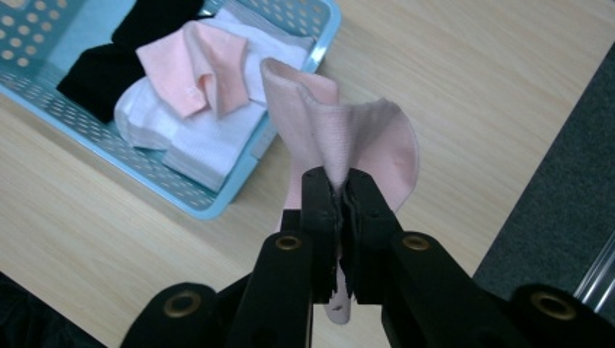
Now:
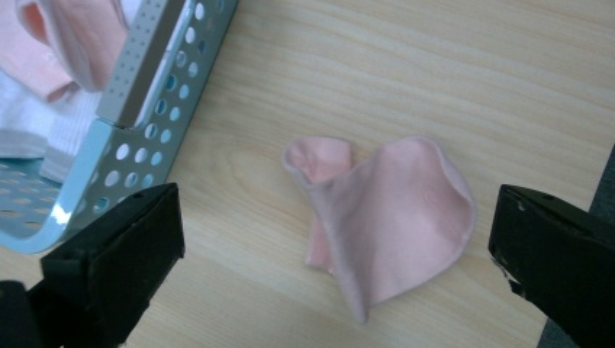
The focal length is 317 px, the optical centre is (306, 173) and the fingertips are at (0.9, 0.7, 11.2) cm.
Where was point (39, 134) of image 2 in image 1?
[164, 135]
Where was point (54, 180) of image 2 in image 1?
[173, 168]
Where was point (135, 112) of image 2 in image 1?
[266, 152]
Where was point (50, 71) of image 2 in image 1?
[189, 101]
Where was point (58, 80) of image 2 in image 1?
[194, 108]
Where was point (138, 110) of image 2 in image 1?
[267, 151]
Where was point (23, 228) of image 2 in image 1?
[192, 204]
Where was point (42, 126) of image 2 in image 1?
[167, 130]
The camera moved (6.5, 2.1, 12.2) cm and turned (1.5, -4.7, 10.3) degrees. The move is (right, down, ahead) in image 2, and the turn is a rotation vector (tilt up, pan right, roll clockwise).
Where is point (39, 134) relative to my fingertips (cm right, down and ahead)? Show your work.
Same point in image 1: (164, 135)
Lens distortion: small
Corrected for the turn = (164, 135) rotated by (-1.5, 4.7, -10.3) degrees = (191, 167)
Shift in x = 191 - 39 = 152 px
Pixels from centre = 191 - 306 = -115 px
Depth = (focal length * move right - pixels from centre * move ahead) / shift = (317 * 6.5 - (-115) * 12.2) / 152 = (2060.5 - (-1403)) / 152 = 3463.5 / 152 = 22.8 cm
Right of the camera ~ -19.5 cm
Down from the camera ~ -2.9 cm
From the fingertips = (right, down, depth) - fingertips = (-19.5, -2.9, 22.8) - (0.9, 0.7, 11.2) = (-20.4, -3.6, 11.6) cm
Between the fingers? no
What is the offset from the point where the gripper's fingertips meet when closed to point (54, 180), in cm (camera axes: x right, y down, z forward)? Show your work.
Same point in image 1: (173, 168)
Lens distortion: small
Corrected for the turn = (173, 168) rotated by (-1.5, 4.7, -10.3) degrees = (204, 197)
Shift in x = 204 - 54 = 150 px
Pixels from centre = 204 - 306 = -102 px
Depth = (focal length * move right - pixels from centre * move ahead) / shift = (317 * 6.5 - (-102) * 12.2) / 150 = (2060.5 - (-1244.4)) / 150 = 3304.9 / 150 = 22.0 cm
Right of the camera ~ -17.8 cm
Down from the camera ~ 0.5 cm
From the fingertips = (right, down, depth) - fingertips = (-17.8, 0.5, 22.0) - (0.9, 0.7, 11.2) = (-18.7, -0.2, 10.8) cm
Between the fingers? no
